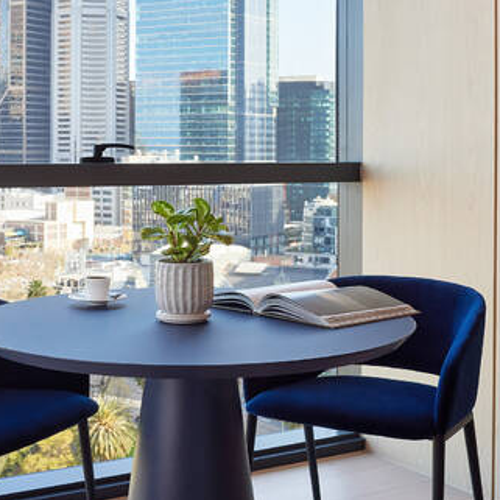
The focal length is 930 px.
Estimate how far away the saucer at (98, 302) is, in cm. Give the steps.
Edge pixels: (66, 297), (127, 296)
Actual size ≈ 14.6 cm
Size in the image = √((127 - 66)² + (297 - 296)²) = 61 px
Distance from the camera = focal length × actual size / size in the image = 930 × 14.6 / 61 = 222.6 cm
